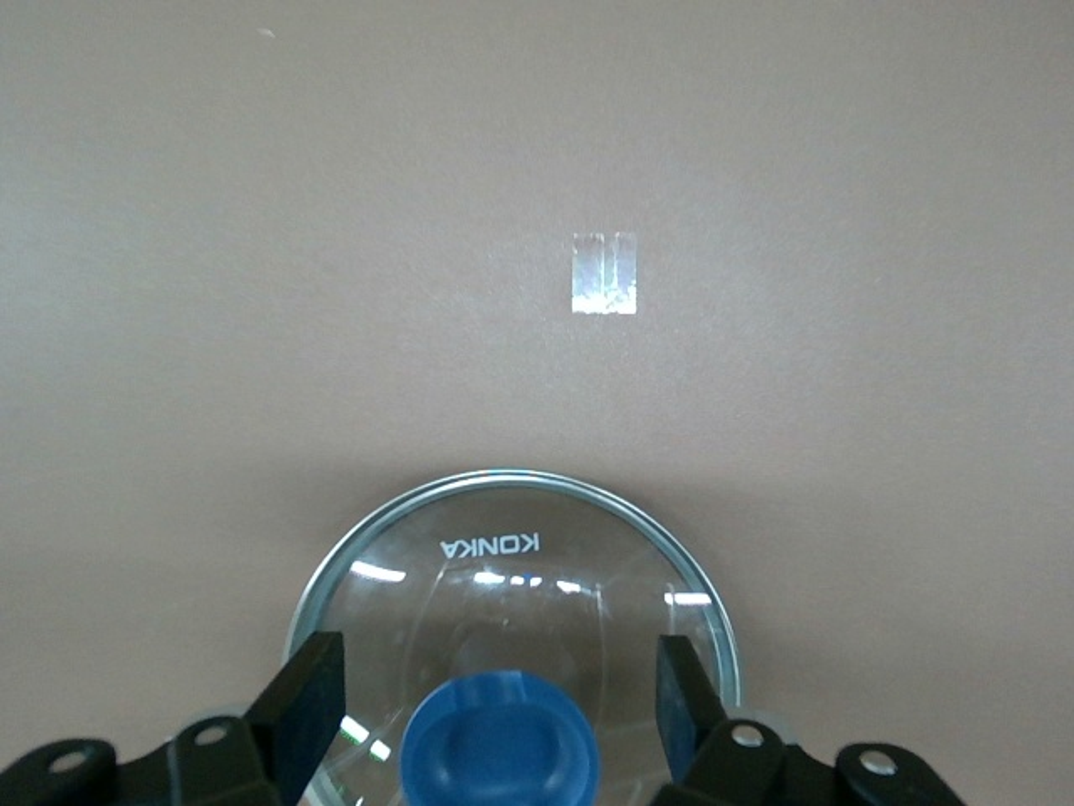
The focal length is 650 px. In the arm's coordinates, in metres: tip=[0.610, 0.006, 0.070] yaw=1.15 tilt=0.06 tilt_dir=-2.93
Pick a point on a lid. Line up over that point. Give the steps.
Lid: at (531, 571)
Spot straight below the gripper: (523, 566)
Gap right in the image ≈ 0.003 m
Gap up in the image ≈ -0.002 m
Image right, in the arm's axes = (cos(yaw), sin(yaw)) = (cos(1.15), sin(1.15)) = (0.408, 0.913)
Image up, in the arm's axes = (-sin(yaw), cos(yaw)) = (-0.913, 0.408)
Move = gap right · image right + gap up · image up = 0.003 · (0.408, 0.913) + (-0.002) · (-0.913, 0.408) = (0.003, 0.002) m
Target = tip + move = (0.610, 0.006) + (0.003, 0.002) = (0.613, 0.008) m
Distance to move = √(0.003² + 0.002²) = 0.004 m
Already lined up (within 0.02 m)? 0.004 < 0.02, so yes
